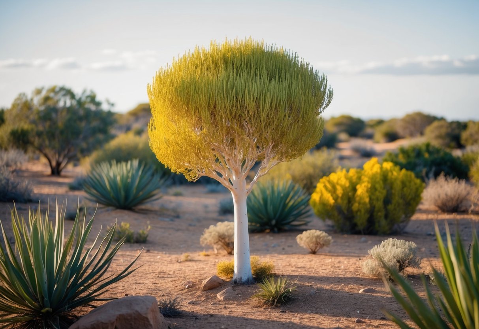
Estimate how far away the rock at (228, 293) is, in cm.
587.1
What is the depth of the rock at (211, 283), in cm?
627.0
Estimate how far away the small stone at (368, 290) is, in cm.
601.6
